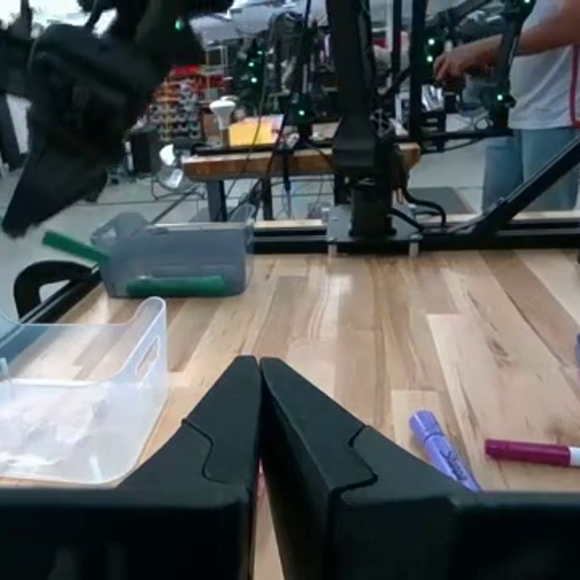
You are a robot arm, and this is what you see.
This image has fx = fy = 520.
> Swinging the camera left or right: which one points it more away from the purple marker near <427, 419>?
Left
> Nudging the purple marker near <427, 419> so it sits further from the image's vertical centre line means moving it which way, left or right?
Right
